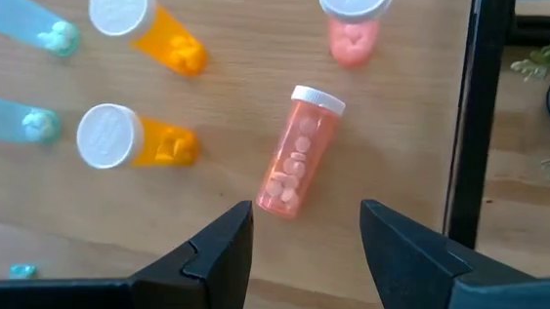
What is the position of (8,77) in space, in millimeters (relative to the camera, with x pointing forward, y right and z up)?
(209, -174, 50)

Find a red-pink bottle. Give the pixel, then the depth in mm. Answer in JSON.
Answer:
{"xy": [298, 153], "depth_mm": 161}

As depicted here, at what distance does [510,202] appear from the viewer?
11.03 inches

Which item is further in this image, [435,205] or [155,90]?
[155,90]

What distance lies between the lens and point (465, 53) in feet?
0.516

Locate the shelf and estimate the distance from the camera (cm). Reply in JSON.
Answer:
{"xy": [471, 129], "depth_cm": 12.3}

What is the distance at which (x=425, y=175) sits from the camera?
0.520ft

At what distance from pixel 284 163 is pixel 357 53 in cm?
6.5

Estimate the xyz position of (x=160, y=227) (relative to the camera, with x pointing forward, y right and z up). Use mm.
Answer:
(187, -67, -43)

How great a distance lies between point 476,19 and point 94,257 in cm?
39.1

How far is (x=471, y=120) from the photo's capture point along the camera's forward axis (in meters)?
0.123

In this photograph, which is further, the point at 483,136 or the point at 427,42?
the point at 427,42

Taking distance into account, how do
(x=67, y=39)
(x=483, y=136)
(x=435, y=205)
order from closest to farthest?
1. (x=483, y=136)
2. (x=435, y=205)
3. (x=67, y=39)

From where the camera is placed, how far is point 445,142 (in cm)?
15.7

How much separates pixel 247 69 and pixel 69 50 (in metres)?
0.118

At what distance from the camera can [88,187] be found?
0.649 ft

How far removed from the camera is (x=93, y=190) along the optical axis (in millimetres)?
197

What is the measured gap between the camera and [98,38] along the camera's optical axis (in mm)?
198

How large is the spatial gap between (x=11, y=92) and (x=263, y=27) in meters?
0.170
